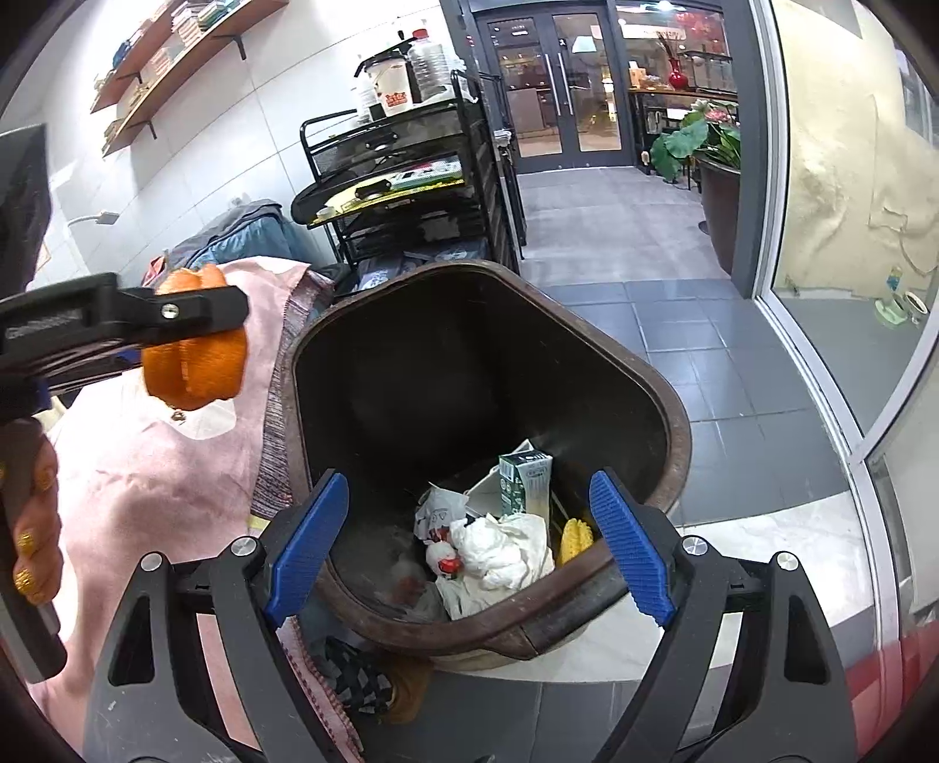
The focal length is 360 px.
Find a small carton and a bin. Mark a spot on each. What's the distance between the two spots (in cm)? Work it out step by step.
Small carton: at (523, 472), depth ≈ 35.9 cm
Bin: at (422, 377), depth ≈ 39.1 cm
Gap in the image plane ≈ 14.4 cm
Depth gap = 39.1 - 35.9 = 3.2 cm
Distance = √(gap in the image plane² + depth gap²) = √(14.4² + 3.2²) = 14.8 cm
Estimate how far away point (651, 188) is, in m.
2.592
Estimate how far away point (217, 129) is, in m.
0.921
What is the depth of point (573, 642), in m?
0.534
